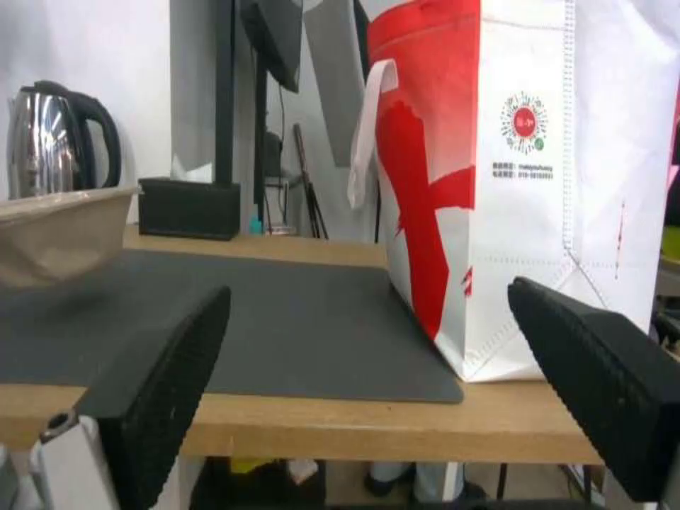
Depth of the spot at column 508, row 385 from the viewer?

~326 millimeters

what is distance between the spot at column 296, row 309 and the takeout bag seen at column 524, row 177

~289 millimeters

Which one is farther, camera-wise: the tan bowl seen at column 56, row 226 or the spot at column 43, row 371?

The tan bowl seen at column 56, row 226

How far from the tan bowl seen at column 56, row 226 is the spot at column 43, row 371?

~111 millimeters

What depth does the camera see the takeout bag seen at column 524, row 177 at?

~311 millimeters

Depth check: is the spot at column 628, row 28 in front of the spot at column 152, row 444 from the camera's point of view? Answer yes or no.

No

